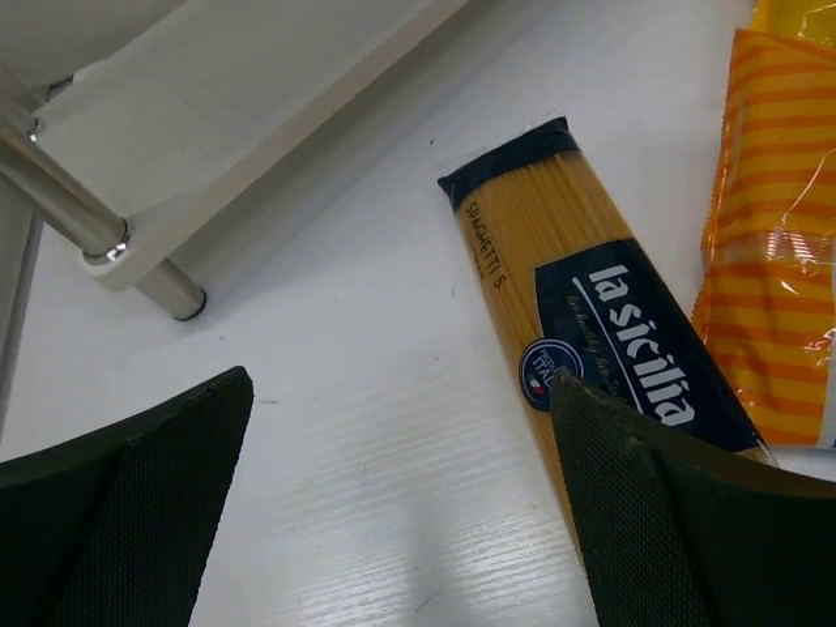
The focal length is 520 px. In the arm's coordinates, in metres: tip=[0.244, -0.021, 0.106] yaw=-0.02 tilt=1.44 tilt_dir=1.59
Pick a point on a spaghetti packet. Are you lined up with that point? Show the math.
Spaghetti packet: pixel (579, 299)
Where the gripper would land if lowered vertically: (454, 469)
Offset right in the picture ≈ 0.063 m
Offset up in the picture ≈ 0.064 m
Picture right, in the arm's axes = (cos(yaw), sin(yaw)) = (cos(-0.02), sin(-0.02)) = (1.000, -0.020)
Picture up, in the arm's axes = (-sin(yaw), cos(yaw)) = (0.020, 1.000)
Move = offset right × picture right + offset up × picture up = 0.063 × (1.000, -0.020) + 0.064 × (0.020, 1.000) = (0.064, 0.063) m
Goal = tip + move = (0.244, -0.021) + (0.064, 0.063) = (0.308, 0.042) m
Distance to move = √(0.064² + 0.063²) = 0.090 m
Lined up (within 0.02 m)? 0.090 ≥ 0.02, so no
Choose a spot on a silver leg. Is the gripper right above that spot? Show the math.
Silver leg: pixel (65, 203)
Where the gripper would land if lowered vertically: (454, 469)
Offset right in the picture ≈ -0.163 m
Offset up in the picture ≈ 0.104 m
Picture right, in the arm's axes = (cos(yaw), sin(yaw)) = (cos(-0.02), sin(-0.02)) = (1.000, -0.020)
Picture up, in the arm's axes = (-sin(yaw), cos(yaw)) = (0.020, 1.000)
Move = offset right × picture right + offset up × picture up = -0.163 × (1.000, -0.020) + 0.104 × (0.020, 1.000) = (-0.161, 0.107) m
Goal = tip + move = (0.244, -0.021) + (-0.161, 0.107) = (0.083, 0.086) m
Distance to move = √((-0.161)² + 0.107²) = 0.193 m
Lined up (within 0.02 m)? 0.193 ≥ 0.02, so no
